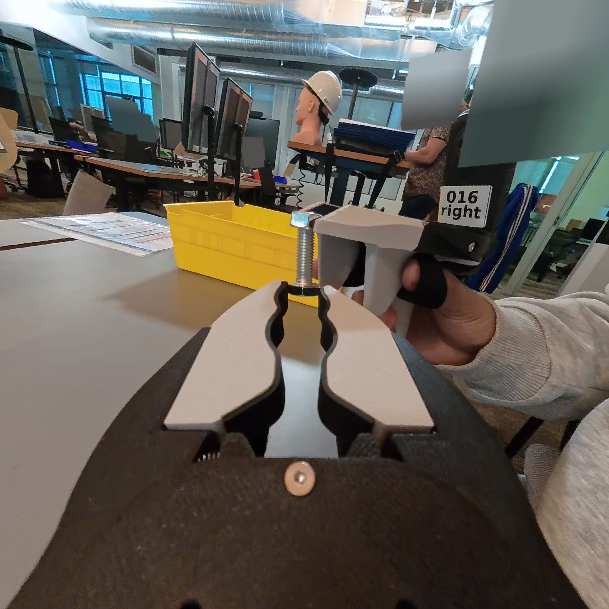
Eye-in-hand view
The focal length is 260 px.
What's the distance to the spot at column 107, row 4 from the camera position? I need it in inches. Its depth is about 164.3 inches.
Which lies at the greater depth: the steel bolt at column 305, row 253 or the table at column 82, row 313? The table is the farther one.
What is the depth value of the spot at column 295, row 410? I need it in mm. 223 millimeters or so.
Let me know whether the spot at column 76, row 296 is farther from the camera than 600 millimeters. no
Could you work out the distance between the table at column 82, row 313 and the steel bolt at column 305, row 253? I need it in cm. 30.1 centimeters or so.
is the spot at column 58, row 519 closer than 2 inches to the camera no
